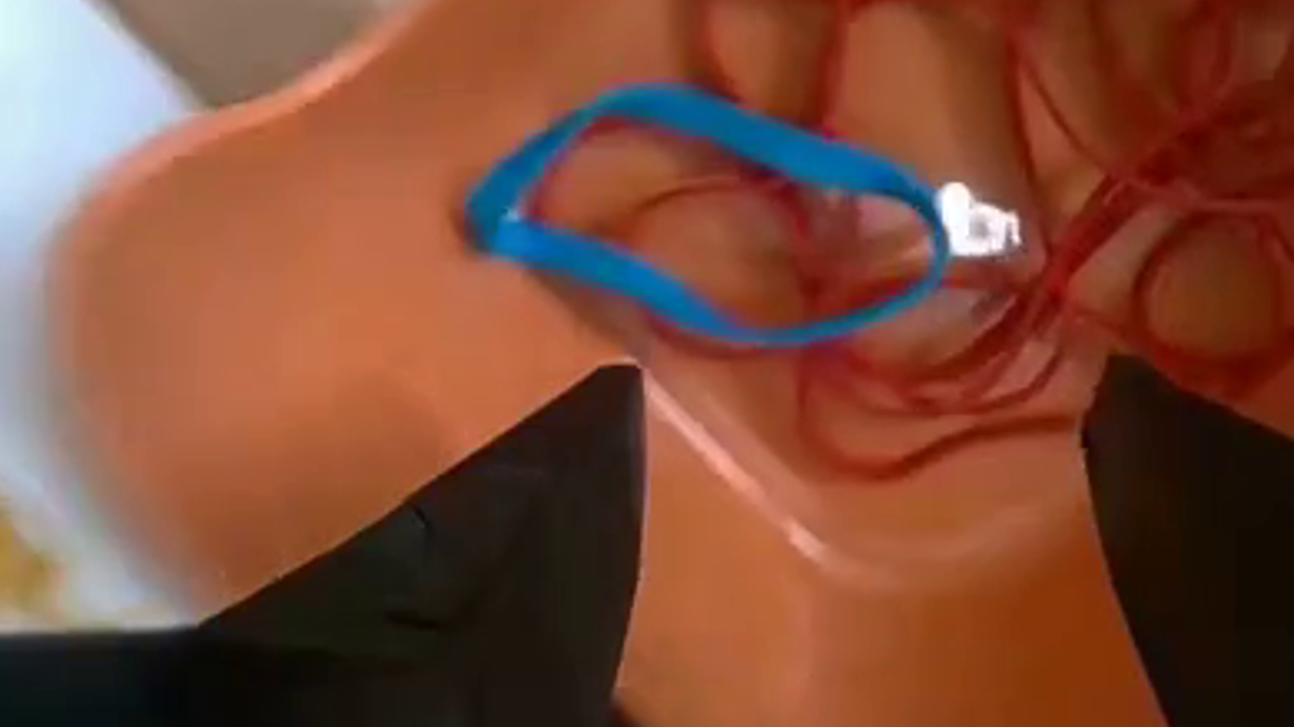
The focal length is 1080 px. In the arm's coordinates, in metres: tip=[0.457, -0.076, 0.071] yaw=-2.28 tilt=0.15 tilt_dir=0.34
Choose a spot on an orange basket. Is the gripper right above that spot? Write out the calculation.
Orange basket: at (884, 672)
Going straight down, the gripper lands at: (901, 224)
Gap right in the picture ~ 0.000 m
Gap up in the picture ~ -0.071 m
Picture right, in the arm's axes = (cos(yaw), sin(yaw)) = (cos(-2.28), sin(-2.28)) = (-0.651, -0.759)
Picture up, in the arm's axes = (-sin(yaw), cos(yaw)) = (0.759, -0.651)
Move = gap right * picture right + gap up * picture up = 0.000 * (-0.651, -0.759) + (-0.071) * (0.759, -0.651) = (-0.054, 0.046) m
Goal = tip + move = (0.457, -0.076) + (-0.054, 0.046) = (0.403, -0.030) m
Distance to move = sqrt((-0.054)**2 + 0.046**2) = 0.071 m
Lined up (within 0.02 m)? 0.071 >= 0.02, so no
